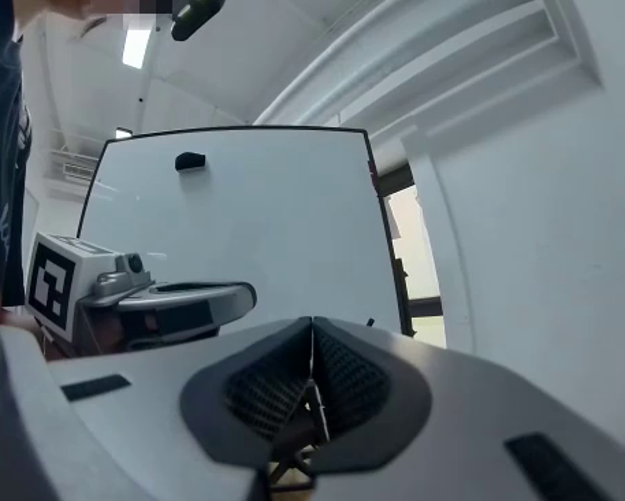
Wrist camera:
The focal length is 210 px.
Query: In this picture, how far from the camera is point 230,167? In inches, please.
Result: 27.1
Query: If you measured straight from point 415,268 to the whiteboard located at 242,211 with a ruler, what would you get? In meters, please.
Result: 1.055
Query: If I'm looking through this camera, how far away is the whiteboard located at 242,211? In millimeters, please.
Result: 667
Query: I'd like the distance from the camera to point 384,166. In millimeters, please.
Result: 1235
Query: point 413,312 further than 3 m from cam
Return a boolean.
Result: false
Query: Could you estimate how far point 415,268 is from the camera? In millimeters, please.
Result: 1210
